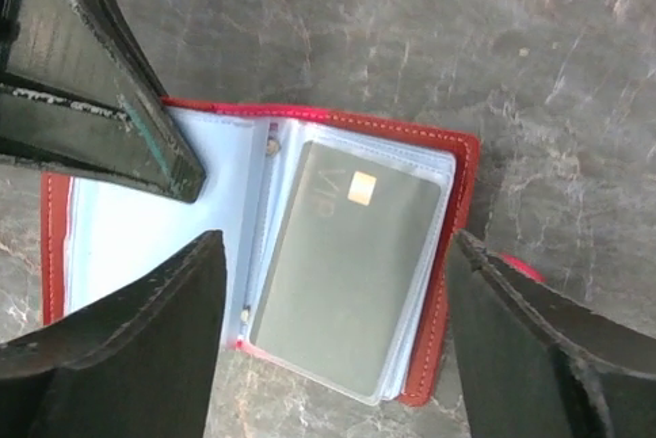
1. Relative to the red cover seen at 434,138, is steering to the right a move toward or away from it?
Toward
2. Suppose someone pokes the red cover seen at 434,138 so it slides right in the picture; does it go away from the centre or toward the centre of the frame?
Away from the centre
